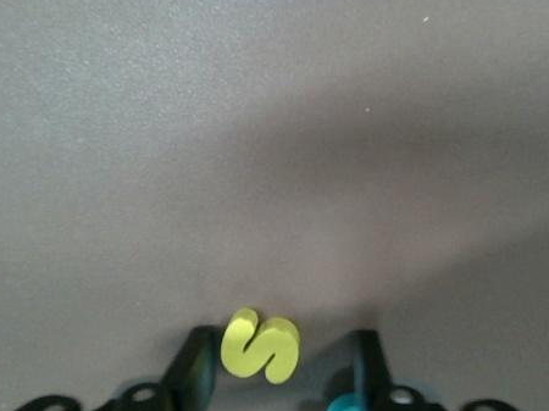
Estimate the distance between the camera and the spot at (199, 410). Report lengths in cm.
14.8 centimetres
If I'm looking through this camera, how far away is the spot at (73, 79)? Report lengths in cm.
14.9 centimetres
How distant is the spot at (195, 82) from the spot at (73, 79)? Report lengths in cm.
3.8 centimetres
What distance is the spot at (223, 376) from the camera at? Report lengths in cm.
16.6 centimetres
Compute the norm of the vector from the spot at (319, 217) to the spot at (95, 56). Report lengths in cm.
8.4 centimetres
